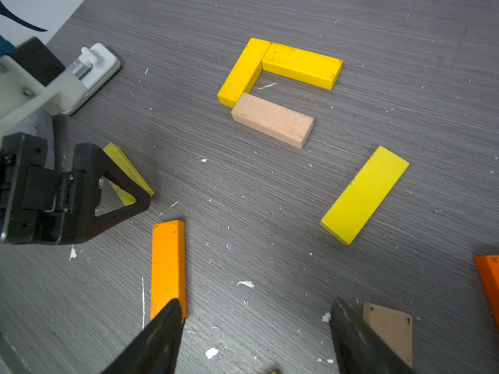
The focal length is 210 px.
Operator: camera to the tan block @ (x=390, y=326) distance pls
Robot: It's 153 mm away.
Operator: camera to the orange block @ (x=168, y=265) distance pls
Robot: It's 201 mm away.
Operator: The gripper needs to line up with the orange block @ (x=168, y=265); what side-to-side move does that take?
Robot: About 90 mm to the left.
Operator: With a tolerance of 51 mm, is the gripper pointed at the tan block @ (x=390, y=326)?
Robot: no
